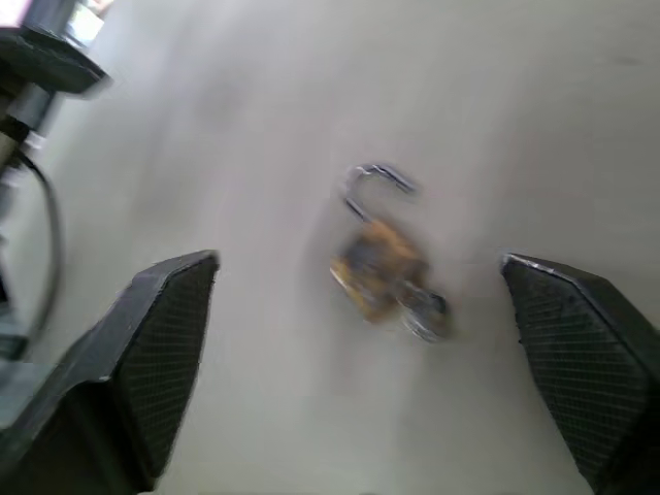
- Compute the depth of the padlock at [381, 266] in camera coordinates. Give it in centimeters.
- 11.9 cm
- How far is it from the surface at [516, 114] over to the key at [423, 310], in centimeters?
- 5.9 cm
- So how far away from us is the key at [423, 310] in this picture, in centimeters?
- 11.0 cm
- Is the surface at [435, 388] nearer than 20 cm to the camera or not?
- Yes
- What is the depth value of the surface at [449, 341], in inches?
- 4.1 in
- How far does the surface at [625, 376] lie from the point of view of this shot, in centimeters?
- 6.0 cm
